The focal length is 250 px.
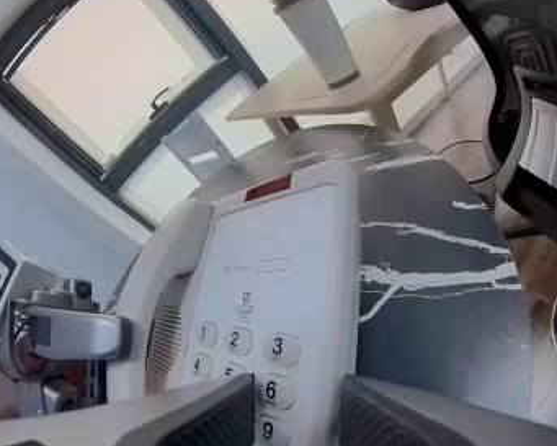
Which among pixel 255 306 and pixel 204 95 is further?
pixel 204 95

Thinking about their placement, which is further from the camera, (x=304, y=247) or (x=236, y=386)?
(x=304, y=247)

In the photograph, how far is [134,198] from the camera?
3.882 ft

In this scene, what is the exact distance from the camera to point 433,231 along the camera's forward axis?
0.175 meters

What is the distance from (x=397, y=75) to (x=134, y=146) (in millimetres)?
1169

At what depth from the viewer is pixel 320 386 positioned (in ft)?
0.305

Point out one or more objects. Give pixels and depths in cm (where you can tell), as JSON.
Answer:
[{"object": "cup", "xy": [314, 26]}, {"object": "telephone", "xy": [276, 288], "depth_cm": 12.2}]

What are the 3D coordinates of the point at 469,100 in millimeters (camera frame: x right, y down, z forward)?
(1255, -875, 1336)

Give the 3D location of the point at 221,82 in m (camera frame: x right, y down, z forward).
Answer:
(-0.292, -0.713, 1.185)

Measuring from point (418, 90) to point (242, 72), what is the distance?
46.15 inches

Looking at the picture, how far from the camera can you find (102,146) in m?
1.101

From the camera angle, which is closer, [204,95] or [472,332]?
[472,332]

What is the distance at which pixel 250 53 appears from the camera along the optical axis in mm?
1162

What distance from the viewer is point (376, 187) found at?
9.62 inches

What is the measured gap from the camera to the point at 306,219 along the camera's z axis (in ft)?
0.426

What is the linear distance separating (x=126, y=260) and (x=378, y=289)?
1.074 m

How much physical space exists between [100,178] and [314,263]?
1.312 m

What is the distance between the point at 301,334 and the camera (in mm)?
106
